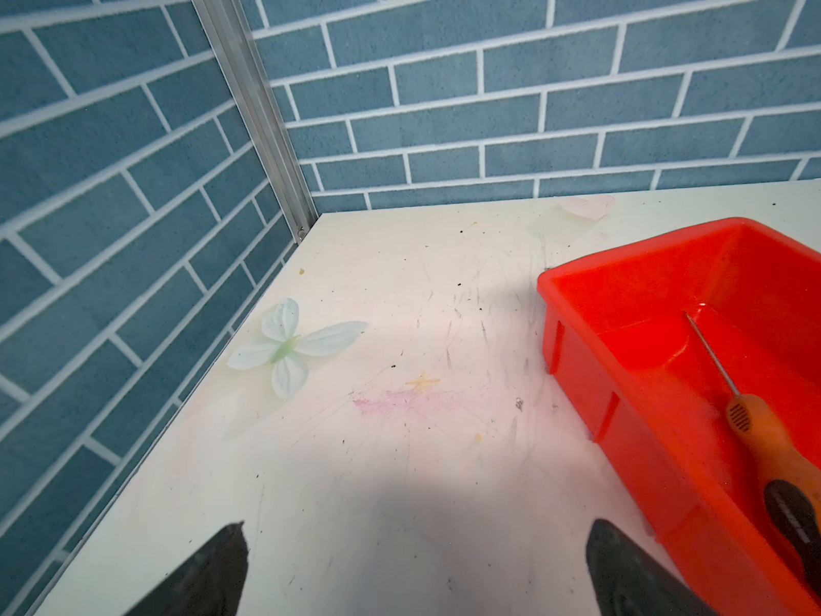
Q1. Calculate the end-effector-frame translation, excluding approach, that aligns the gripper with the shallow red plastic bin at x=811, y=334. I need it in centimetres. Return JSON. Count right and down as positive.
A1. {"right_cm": 21.3, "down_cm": -0.3}

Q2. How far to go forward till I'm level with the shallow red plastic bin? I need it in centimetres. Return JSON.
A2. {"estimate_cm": 9.9}

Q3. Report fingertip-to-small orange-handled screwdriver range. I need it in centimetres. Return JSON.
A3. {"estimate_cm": 16.3}

